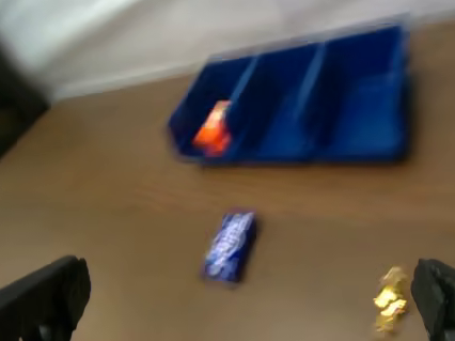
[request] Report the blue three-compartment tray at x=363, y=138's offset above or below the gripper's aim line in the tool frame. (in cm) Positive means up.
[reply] -10.8
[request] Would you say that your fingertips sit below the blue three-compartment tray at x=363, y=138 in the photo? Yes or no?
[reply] yes
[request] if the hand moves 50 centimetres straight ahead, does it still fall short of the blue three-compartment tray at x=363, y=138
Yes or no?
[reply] no
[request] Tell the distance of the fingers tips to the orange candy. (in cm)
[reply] 38.7
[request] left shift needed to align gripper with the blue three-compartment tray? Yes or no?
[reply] no
